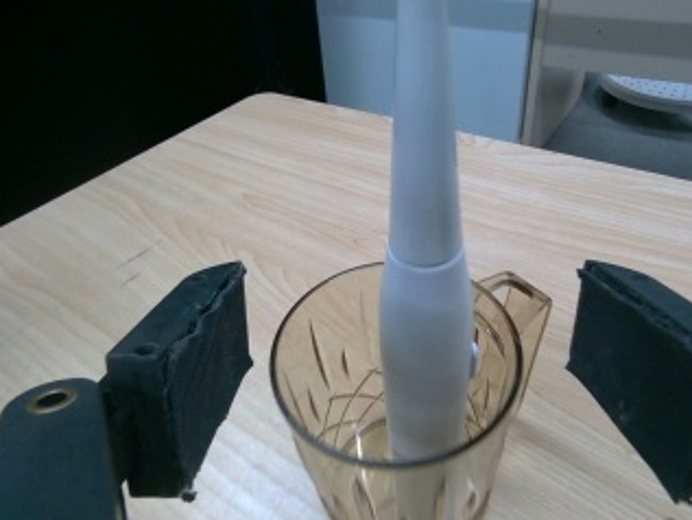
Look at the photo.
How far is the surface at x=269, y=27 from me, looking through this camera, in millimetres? 1464 millimetres
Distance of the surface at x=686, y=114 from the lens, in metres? 1.519 metres
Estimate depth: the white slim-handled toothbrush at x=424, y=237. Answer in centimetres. 9.8 centimetres
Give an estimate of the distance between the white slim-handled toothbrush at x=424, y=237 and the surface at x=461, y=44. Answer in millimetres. 1391 millimetres
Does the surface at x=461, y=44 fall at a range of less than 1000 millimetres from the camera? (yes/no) no
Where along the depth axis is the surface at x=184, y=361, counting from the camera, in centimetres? 7.0 centimetres
